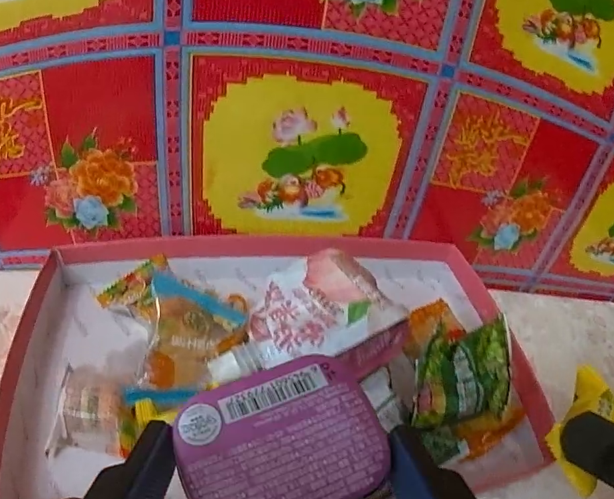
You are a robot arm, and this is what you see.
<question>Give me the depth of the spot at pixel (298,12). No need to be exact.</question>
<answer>about 18 centimeters</answer>
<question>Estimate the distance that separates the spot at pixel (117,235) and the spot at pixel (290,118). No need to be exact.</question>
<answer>about 13 centimeters</answer>
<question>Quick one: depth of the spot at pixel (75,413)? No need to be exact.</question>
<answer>about 15 centimeters</answer>
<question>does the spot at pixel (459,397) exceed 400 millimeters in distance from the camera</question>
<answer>no</answer>
